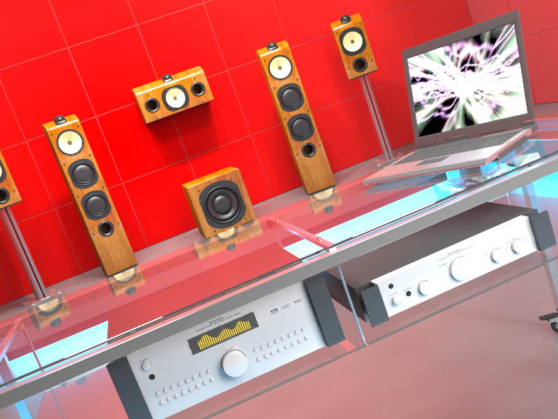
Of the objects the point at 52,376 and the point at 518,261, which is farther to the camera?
the point at 518,261

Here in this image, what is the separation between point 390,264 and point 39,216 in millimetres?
3587

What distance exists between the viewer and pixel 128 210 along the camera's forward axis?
4.50 m

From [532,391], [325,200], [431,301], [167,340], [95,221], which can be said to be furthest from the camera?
[95,221]

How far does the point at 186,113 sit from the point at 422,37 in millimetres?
1952

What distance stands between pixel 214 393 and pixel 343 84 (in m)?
3.90

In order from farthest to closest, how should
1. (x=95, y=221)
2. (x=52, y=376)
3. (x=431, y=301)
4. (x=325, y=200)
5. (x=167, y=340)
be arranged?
(x=95, y=221), (x=325, y=200), (x=431, y=301), (x=167, y=340), (x=52, y=376)

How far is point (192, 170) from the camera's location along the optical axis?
15.0 ft

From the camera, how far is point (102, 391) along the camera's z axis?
144 centimetres

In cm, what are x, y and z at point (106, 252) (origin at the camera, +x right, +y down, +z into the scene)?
(-109, 27, 394)

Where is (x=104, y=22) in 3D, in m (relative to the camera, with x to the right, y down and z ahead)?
(-1.21, -1.30, 4.34)

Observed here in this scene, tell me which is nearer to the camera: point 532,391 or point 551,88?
point 532,391

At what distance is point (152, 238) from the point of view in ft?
15.0

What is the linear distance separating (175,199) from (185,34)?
1.19m

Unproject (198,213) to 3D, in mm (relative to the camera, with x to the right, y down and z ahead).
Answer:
(-515, 23, 4010)

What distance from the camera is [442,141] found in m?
1.68

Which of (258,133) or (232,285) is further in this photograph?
(258,133)

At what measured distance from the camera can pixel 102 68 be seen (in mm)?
4364

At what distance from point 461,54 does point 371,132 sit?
10.8ft

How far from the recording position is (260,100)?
4.66 m

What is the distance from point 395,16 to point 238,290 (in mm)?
4175

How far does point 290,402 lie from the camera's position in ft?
6.94

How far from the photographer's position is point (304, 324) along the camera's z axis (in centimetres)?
121
